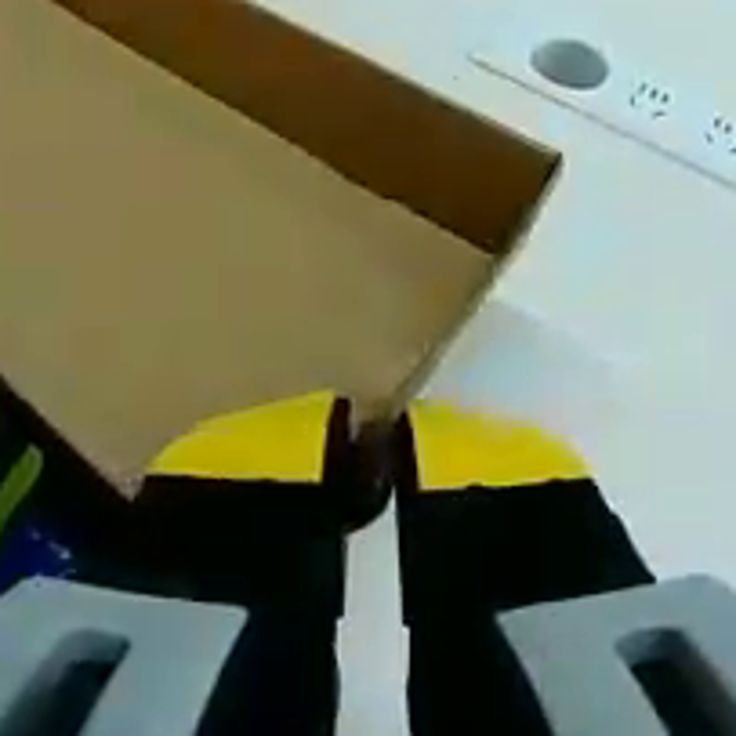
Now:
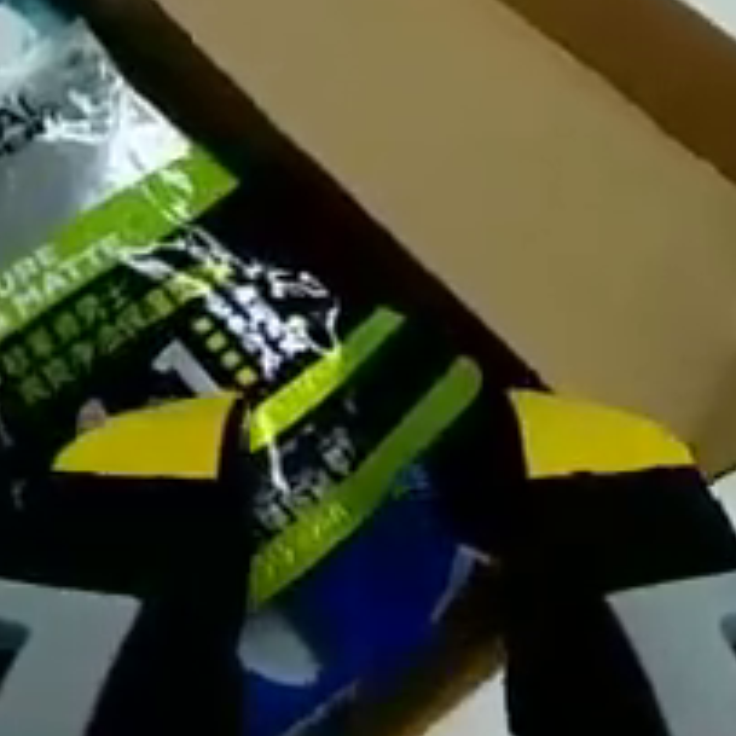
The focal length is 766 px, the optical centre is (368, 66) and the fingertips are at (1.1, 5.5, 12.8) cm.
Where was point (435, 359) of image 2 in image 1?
[13, 449]
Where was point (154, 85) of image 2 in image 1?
out of view
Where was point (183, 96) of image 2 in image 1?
out of view
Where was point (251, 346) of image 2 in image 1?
out of view
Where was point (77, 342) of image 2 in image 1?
out of view
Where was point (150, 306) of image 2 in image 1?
out of view
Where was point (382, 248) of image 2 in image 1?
out of view
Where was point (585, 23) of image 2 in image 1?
[262, 90]
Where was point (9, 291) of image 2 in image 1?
out of view
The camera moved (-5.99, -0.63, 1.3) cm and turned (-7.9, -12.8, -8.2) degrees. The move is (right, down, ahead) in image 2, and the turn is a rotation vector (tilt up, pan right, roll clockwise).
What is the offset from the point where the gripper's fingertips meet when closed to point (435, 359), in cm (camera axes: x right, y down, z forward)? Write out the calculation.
In image 1: (13, 449)
Lens distortion: too large to triangulate
Depth ≈ 13.5 cm
Right of the camera ≈ 1.3 cm
Down from the camera ≈ 5.5 cm
From the fingertips = (right, down, depth) - fingertips = (1.3, 5.5, 13.5) - (1.1, 5.5, 12.8) = (0.2, 0.0, 0.7) cm
Between the fingers? maybe
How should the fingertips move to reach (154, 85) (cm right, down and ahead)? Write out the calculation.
In image 1: out of view, so can't triangulate
Depth ≈ 20.1 cm
Right of the camera ≈ -5.8 cm
Down from the camera ≈ 0.5 cm
From the fingertips = (right, down, depth) - fingertips = (-5.8, 0.5, 20.1) - (1.1, 5.5, 12.8) = (-6.9, -5.0, 7.3) cm
Between the fingers? no
